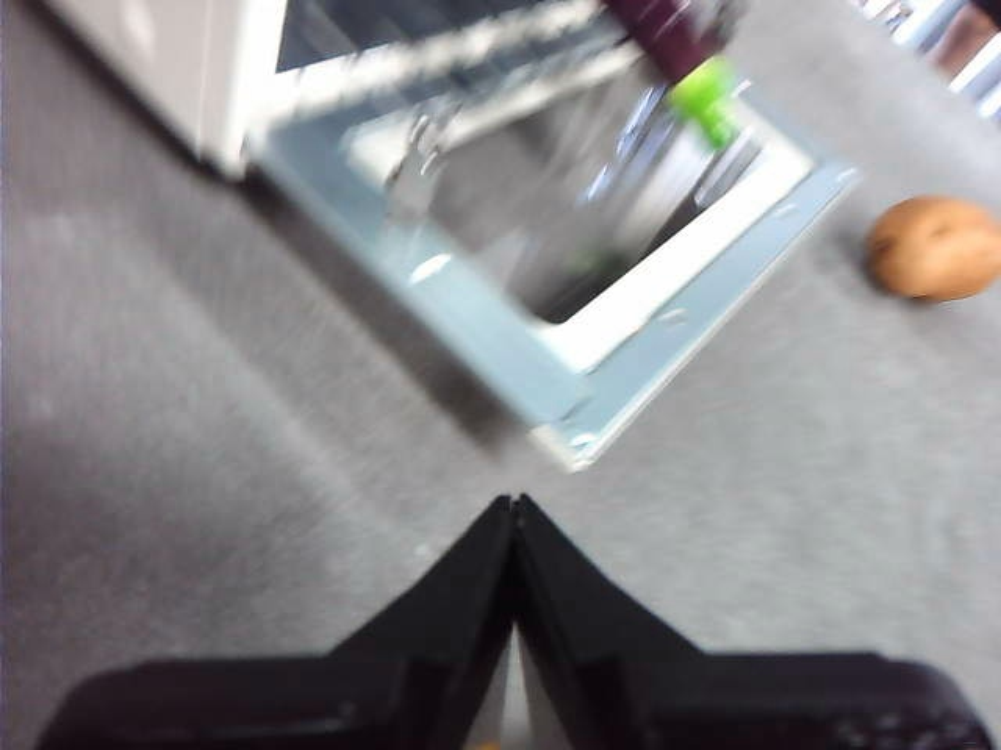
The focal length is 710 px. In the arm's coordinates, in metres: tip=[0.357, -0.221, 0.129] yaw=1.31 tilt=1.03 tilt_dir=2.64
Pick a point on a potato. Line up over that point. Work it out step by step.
Potato: pixel (932, 246)
Going straight down, the gripper lands at: (376, 689)
Error right in the picture: about 0.284 m
Error up in the picture: about 0.249 m
Picture right, in the arm's axes = (cos(yaw), sin(yaw)) = (cos(1.31), sin(1.31)) = (0.258, 0.966)
Picture up, in the arm's axes = (-sin(yaw), cos(yaw)) = (-0.966, 0.258)
Move = error right * picture right + error up * picture up = 0.284 * (0.258, 0.966) + 0.249 * (-0.966, 0.258) = (-0.167, 0.339) m
Goal = tip + move = (0.357, -0.221) + (-0.167, 0.339) = (0.190, 0.118) m
Length of the move = sqrt((-0.167)^2 + 0.339^2) = 0.378 m
Lined up before the move (within 0.02 m)? 0.378 >= 0.02, so no
